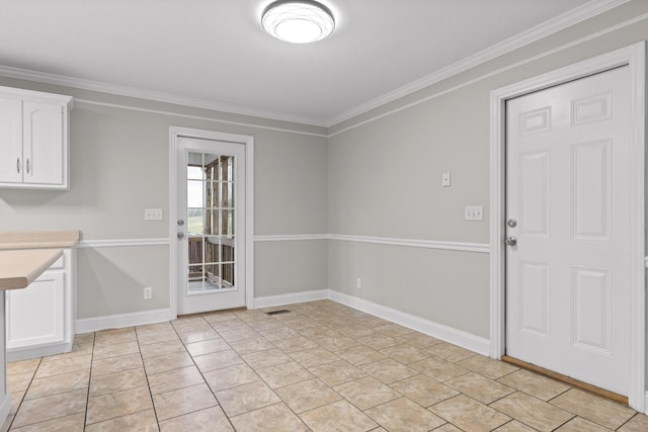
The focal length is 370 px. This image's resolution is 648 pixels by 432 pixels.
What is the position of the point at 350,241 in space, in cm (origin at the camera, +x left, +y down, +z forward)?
(-33, 31, 454)

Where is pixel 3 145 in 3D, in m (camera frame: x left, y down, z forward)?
(2.56, -0.57, 2.97)

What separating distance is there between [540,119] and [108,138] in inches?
147

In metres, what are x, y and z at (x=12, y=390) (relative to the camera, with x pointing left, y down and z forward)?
(1.95, 1.09, 2.33)

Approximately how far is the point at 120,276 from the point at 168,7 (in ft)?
8.41

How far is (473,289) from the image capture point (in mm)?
3037

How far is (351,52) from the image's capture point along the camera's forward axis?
2908 millimetres

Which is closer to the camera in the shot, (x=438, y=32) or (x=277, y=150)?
(x=438, y=32)

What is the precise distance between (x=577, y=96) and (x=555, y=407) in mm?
1908

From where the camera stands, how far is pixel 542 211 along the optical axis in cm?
260

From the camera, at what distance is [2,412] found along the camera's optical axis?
192 centimetres

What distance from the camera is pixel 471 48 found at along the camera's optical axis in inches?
112

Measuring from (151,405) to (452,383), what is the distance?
186cm

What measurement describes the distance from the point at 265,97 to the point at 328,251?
2.11m

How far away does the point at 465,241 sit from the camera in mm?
3092

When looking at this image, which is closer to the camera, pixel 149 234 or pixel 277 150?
pixel 149 234

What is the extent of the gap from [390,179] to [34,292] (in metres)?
3.26

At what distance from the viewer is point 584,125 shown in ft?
7.73

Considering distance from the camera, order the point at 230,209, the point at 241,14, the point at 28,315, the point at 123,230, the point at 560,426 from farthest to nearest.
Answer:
the point at 230,209
the point at 123,230
the point at 28,315
the point at 241,14
the point at 560,426

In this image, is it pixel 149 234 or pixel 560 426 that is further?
pixel 149 234

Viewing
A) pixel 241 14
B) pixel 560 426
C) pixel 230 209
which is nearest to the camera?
pixel 560 426

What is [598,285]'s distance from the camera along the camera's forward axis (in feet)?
7.54

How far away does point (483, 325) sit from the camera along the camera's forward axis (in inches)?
116
